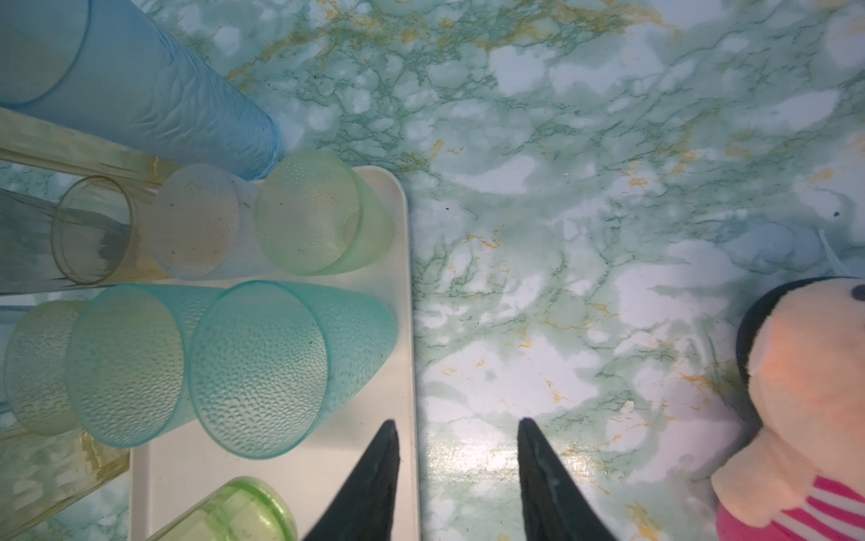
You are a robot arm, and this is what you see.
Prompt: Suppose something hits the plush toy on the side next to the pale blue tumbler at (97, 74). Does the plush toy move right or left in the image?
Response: Right

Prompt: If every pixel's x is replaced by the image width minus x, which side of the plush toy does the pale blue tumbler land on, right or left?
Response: Right

